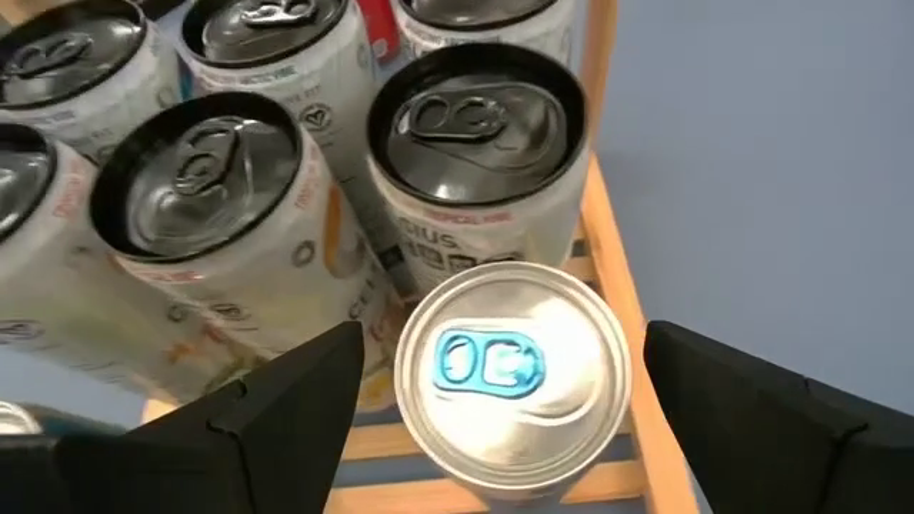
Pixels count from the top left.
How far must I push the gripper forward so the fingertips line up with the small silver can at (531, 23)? 6.6 centimetres
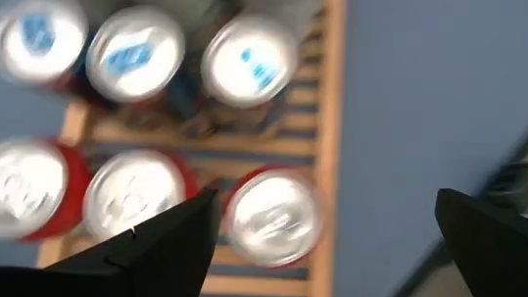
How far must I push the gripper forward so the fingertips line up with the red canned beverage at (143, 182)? 4.5 centimetres
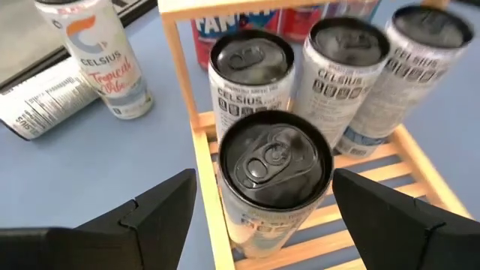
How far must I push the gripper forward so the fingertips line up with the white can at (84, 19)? 13.2 centimetres
